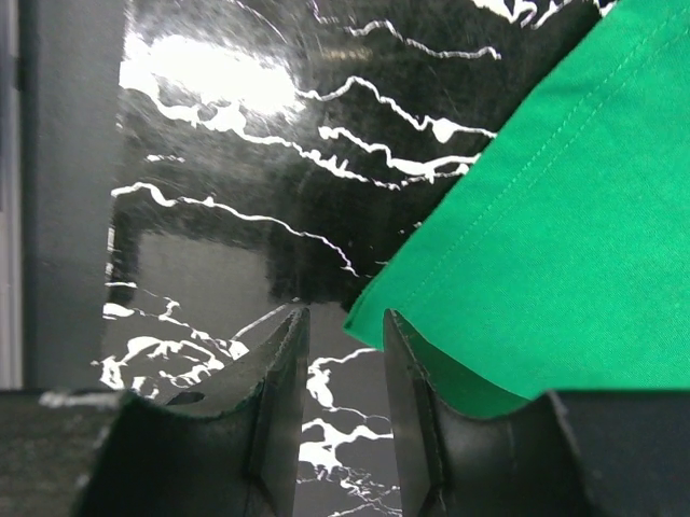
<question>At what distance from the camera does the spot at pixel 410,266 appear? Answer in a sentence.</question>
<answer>The spot at pixel 410,266 sits 6.2 inches from the camera.</answer>
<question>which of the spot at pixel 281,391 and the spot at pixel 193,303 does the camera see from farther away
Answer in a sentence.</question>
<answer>Of the spot at pixel 281,391 and the spot at pixel 193,303, the more remote from the camera is the spot at pixel 193,303.</answer>
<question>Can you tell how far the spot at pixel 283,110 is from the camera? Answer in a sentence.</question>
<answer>The distance from the camera to the spot at pixel 283,110 is 5.3 inches.</answer>
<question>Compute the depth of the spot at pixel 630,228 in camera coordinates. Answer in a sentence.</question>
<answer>From the lens, the spot at pixel 630,228 is about 6.1 inches away.</answer>
